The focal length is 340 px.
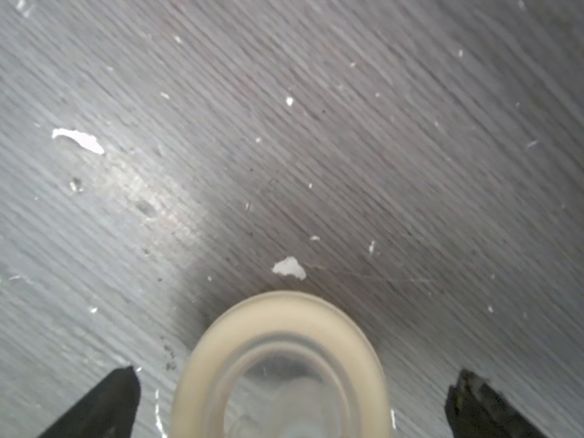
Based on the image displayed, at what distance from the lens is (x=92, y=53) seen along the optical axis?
97 mm

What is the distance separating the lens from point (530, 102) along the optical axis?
93 mm

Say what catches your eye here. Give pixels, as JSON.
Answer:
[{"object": "cream round collar", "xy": [282, 390]}]

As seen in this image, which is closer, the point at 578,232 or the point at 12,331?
the point at 578,232

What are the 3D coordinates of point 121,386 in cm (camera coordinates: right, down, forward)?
(-4.2, 3.8, 8.8)

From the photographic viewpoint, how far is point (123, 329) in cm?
12.1

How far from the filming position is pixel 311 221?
10.7 centimetres

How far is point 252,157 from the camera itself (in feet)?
0.34

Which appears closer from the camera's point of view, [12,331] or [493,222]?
[493,222]

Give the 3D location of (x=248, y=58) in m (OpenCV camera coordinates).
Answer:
(-0.012, -0.043, 0.095)

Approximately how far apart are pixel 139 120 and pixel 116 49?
0.02m

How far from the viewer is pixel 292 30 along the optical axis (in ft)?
0.30

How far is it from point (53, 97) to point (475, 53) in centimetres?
12.4

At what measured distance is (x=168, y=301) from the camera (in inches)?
4.61

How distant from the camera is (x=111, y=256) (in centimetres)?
11.4

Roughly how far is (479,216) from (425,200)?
18mm

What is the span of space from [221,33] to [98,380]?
119 mm
